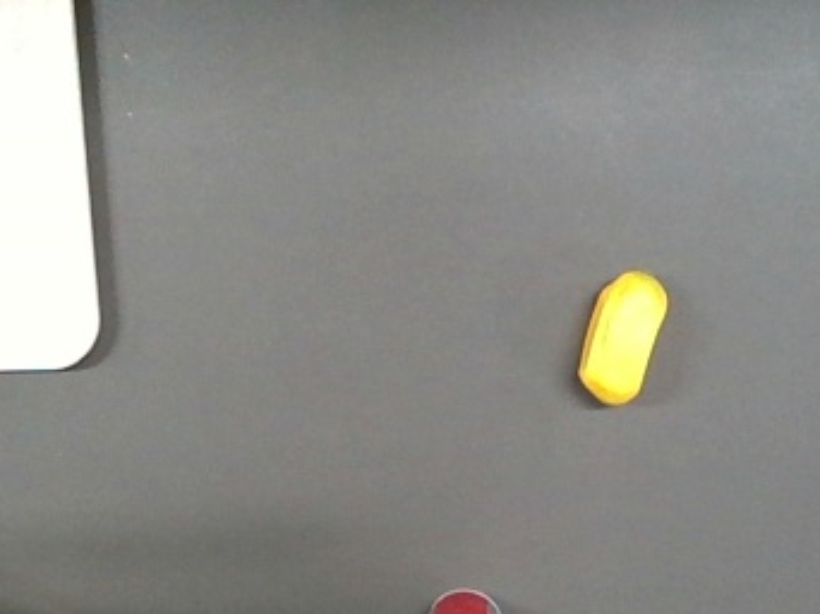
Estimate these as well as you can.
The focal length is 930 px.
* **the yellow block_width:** 1.7 inches
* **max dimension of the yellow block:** 3.3 inches
